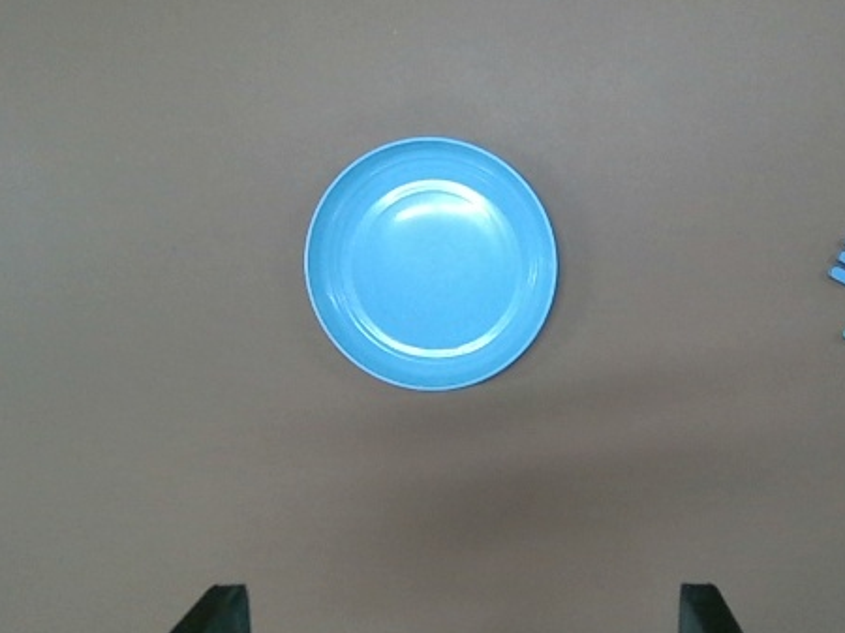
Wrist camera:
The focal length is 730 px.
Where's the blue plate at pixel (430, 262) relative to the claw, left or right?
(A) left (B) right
A
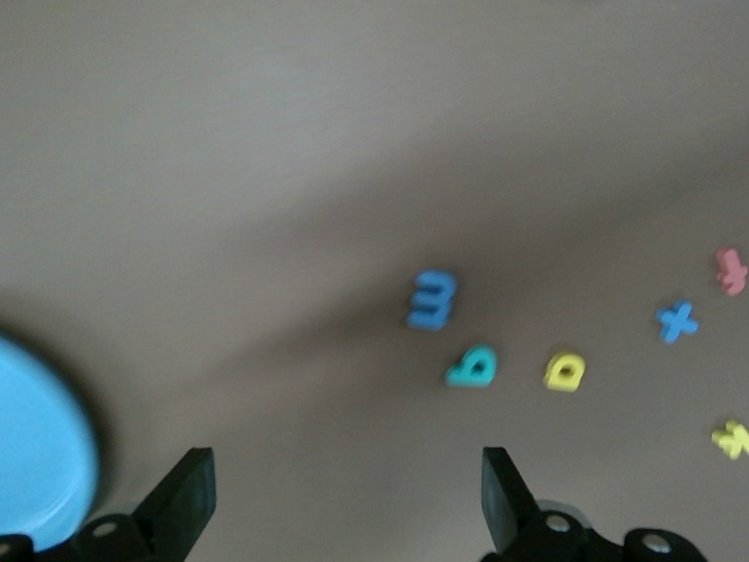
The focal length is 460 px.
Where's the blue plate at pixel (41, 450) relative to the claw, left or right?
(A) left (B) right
A
